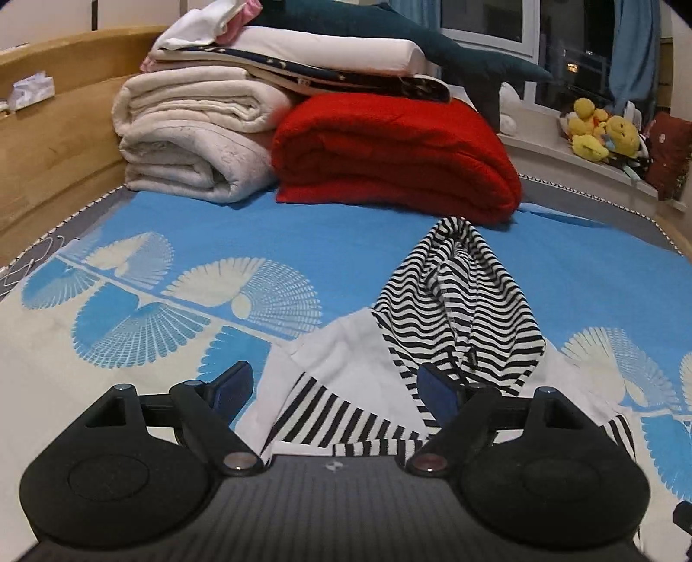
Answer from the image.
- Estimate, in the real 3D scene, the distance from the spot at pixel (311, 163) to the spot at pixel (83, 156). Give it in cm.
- 78 cm
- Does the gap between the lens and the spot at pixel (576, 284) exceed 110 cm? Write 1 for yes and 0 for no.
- 0
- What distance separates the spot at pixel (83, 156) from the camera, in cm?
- 73 cm
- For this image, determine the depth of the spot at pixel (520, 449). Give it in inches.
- 2 in
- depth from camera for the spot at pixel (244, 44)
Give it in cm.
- 66 cm
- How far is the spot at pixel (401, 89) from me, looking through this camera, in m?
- 0.63 m
